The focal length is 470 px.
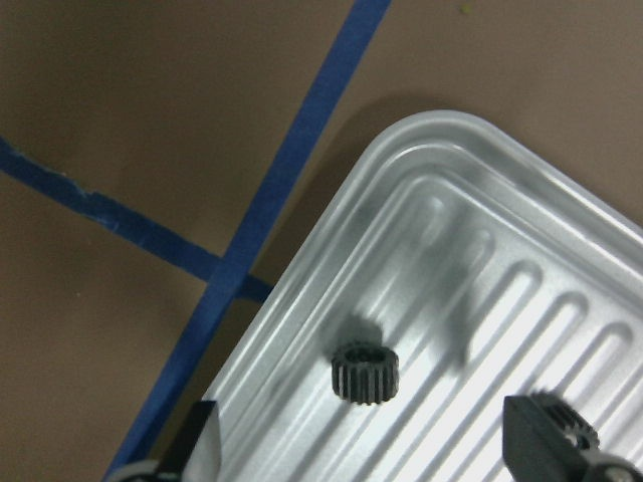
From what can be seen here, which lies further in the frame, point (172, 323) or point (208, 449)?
point (172, 323)

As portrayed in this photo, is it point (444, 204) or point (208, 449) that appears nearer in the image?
point (208, 449)

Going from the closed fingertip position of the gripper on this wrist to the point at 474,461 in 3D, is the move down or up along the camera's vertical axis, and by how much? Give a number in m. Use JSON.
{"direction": "down", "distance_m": 0.022}

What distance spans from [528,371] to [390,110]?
0.334ft

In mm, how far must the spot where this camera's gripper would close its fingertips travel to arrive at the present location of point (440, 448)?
35

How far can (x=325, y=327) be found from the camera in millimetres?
161

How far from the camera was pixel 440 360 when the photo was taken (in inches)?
6.41

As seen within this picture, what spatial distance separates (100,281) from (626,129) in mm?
183

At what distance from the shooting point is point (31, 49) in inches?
5.83

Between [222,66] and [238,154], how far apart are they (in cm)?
2.8

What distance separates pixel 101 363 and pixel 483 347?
133mm

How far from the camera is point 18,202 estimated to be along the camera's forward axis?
0.509 ft

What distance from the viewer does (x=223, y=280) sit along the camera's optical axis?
159mm

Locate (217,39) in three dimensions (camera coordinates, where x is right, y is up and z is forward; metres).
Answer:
(-0.034, 0.064, 0.148)

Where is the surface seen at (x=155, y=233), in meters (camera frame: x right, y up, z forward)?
(-0.057, 0.003, 0.157)

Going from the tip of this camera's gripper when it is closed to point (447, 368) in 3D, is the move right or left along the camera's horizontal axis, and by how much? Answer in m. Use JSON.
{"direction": "right", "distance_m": 0.032}

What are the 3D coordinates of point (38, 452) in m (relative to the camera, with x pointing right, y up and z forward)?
(-0.104, -0.077, 0.169)

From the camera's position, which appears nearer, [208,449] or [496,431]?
[208,449]

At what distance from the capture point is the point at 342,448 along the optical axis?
0.167 m

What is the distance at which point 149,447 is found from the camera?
169 mm

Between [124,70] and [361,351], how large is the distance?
0.119 m

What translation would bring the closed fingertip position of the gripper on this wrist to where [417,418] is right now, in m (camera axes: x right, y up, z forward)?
(0.022, -0.005, 0.006)

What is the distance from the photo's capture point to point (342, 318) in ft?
0.526

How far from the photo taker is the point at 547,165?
0.465ft

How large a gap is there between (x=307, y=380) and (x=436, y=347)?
46 millimetres
